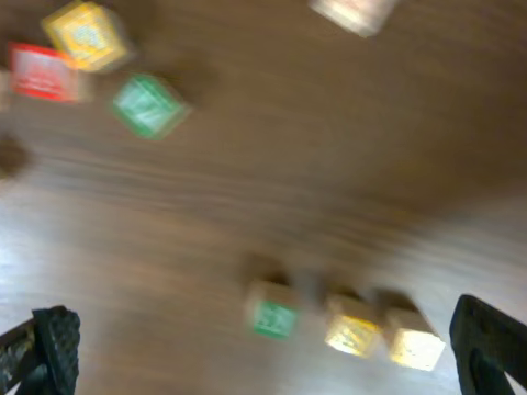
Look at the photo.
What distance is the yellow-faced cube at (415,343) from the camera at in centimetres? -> 27.9 cm
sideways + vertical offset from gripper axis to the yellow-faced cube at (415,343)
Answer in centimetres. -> 12.7 cm to the right / 15.4 cm down
